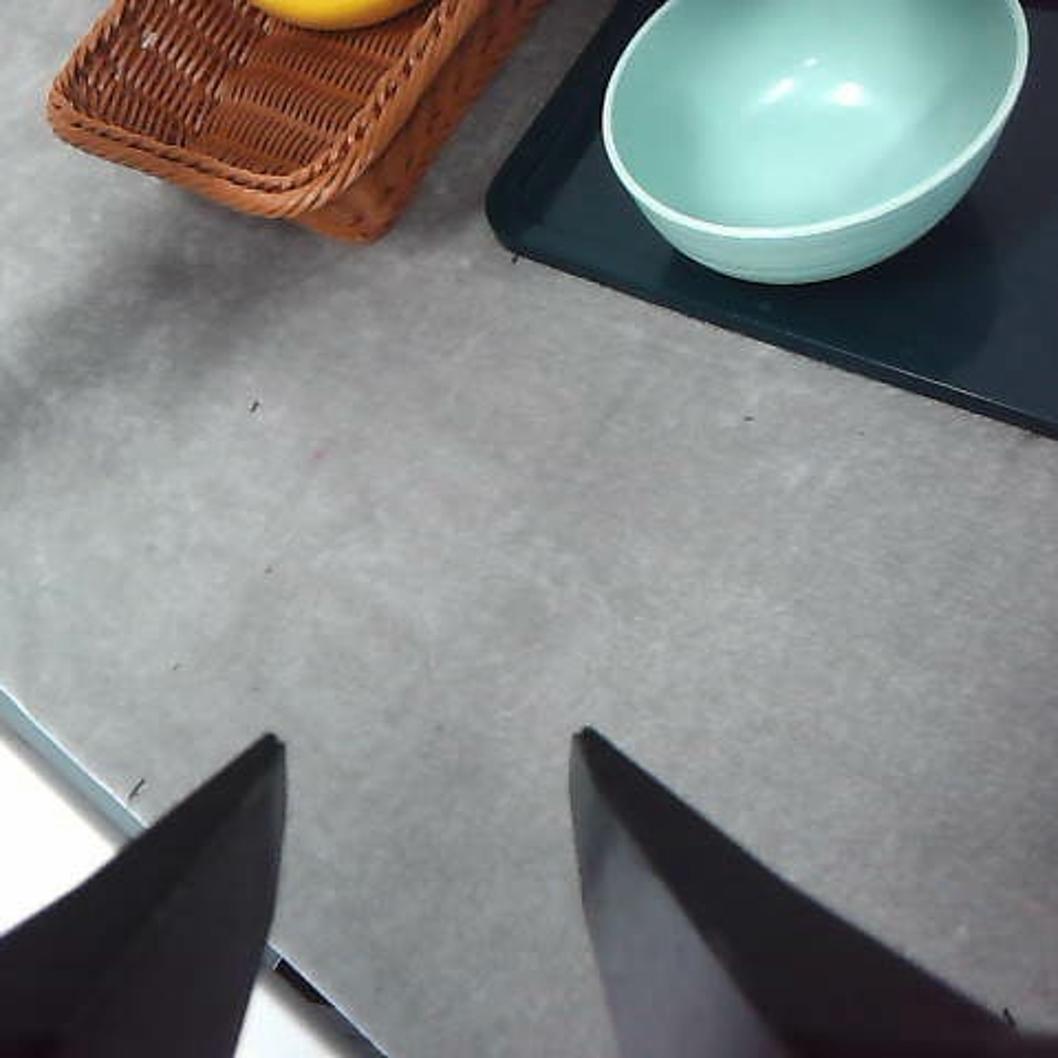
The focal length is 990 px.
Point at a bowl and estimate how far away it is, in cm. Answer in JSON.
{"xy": [814, 133], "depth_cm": 35.6}
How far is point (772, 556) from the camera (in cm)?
30.6
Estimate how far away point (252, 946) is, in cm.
10.6
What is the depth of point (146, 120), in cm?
47.8
